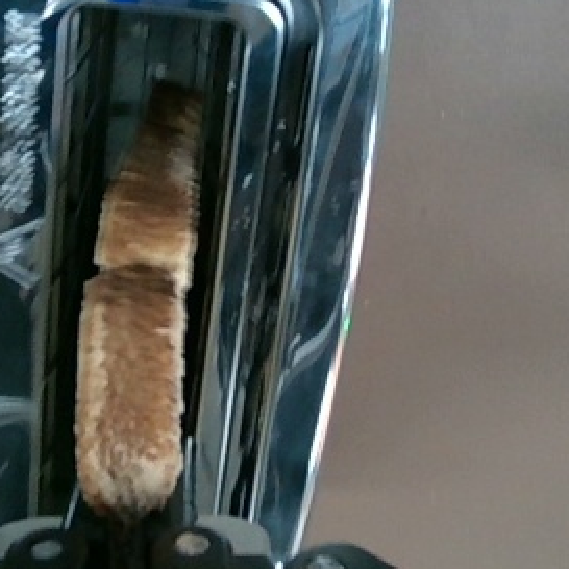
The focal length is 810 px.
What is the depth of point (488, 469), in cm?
41.1
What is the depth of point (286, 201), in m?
0.172
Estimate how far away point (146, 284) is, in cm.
13.9
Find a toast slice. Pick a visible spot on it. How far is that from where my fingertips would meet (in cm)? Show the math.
Where the fingertips would meet: pixel (141, 485), depth ≈ 16.4 cm
Toast slice: pixel (138, 359), depth ≈ 13.0 cm
Ahead = object depth - fingertip depth = 13.0 - 16.4 = -3.4 cm
Right of the fingertips ≈ 0.2 cm
Down from the fingertips ≈ -3.3 cm
Distance = √(ahead² + right² + down²) = √((-3.4)² + 0.2² + (-3.3)²) = 4.7 cm
